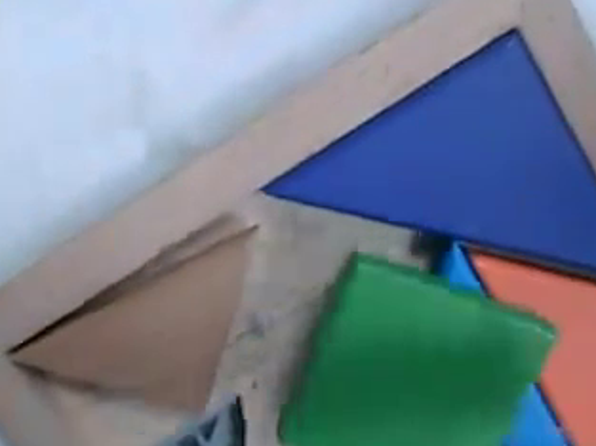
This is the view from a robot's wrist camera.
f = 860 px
viewer distance to the spot at x=187, y=374 (centimeters) = 15.4
the spot at x=593, y=385 depth value (centimeters) = 15.0
the spot at x=579, y=145 depth (from camera) (centimeters) = 14.3
the spot at x=478, y=16 distance from lens (centimeters) = 13.9
distance between the spot at x=593, y=385 and the spot at x=579, y=145 (centimeters) = 4.2
lens-to-spot at x=497, y=20 distance (centimeters) = 13.9
